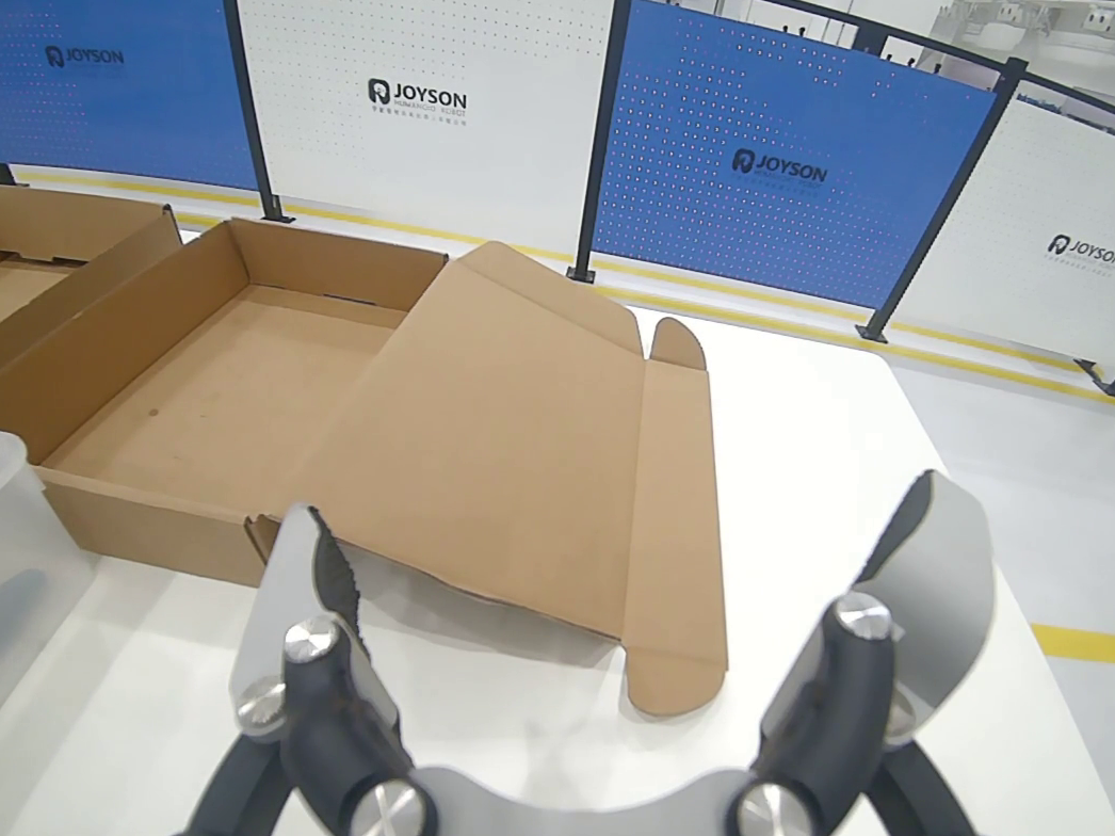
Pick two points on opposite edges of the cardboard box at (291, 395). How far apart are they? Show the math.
True size ≈ 48.6 cm
Edges: (59, 328), (717, 520)
Apparent size = √((717 − 59)² + (520 − 328)²) = 685 px
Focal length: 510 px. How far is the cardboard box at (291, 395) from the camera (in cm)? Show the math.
Distance = focal length × true size / apparent size = 510 × 48.6 / 685 = 36.2 cm
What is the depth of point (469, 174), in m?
2.22
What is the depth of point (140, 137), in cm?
215.4
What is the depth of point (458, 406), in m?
0.35
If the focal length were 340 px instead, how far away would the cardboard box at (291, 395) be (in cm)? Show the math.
Distance = focal length × true size / apparent size = 340 × 48.6 / 685 = 24.1 cm
